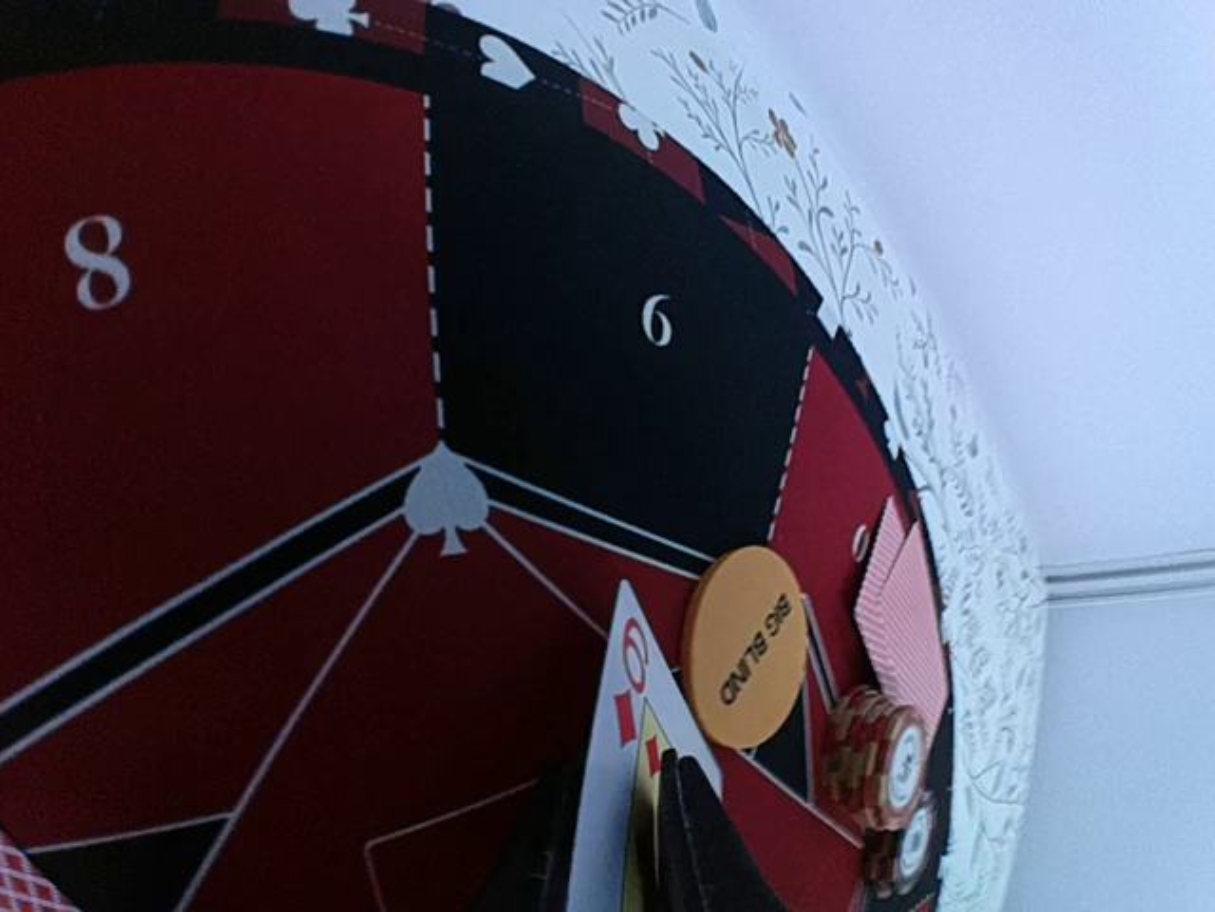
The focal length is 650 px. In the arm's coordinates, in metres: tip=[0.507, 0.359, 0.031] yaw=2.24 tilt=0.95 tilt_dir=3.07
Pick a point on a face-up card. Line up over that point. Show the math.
Face-up card: at (621, 774)
Where the gripper would land: (619, 784)
Error right in the picture ≈ -0.005 m
Error up in the picture ≈ 0.004 m
Picture right, in the arm's axes = (cos(yaw), sin(yaw)) = (cos(2.24), sin(2.24)) = (-0.620, 0.784)
Picture up, in the arm's axes = (-sin(yaw), cos(yaw)) = (-0.784, -0.620)
Move = error right × picture right + error up × picture up = -0.005 × (-0.620, 0.784) + 0.004 × (-0.784, -0.620) = (0.000, -0.006) m
Goal = tip + move = (0.507, 0.359) + (0.000, -0.006) = (0.507, 0.353) m
Length of the move = √(0.000² + (-0.006)²) = 0.006 m
Lined up before moving (within 0.02 m)? 0.006 < 0.02, so yes
